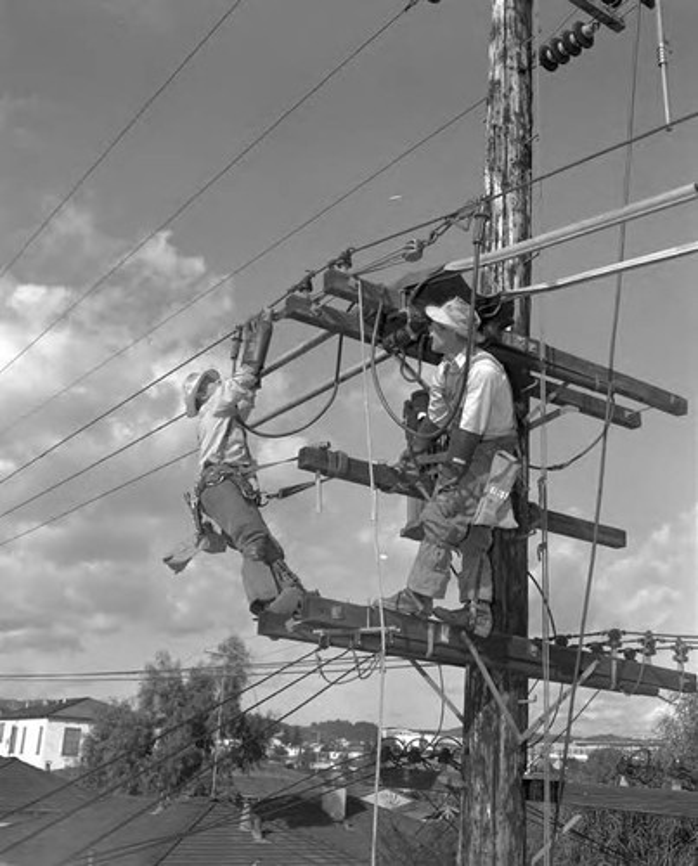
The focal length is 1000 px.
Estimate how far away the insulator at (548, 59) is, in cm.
846.1
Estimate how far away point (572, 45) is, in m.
8.391
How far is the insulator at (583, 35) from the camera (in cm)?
842.2
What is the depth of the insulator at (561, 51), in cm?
839.8
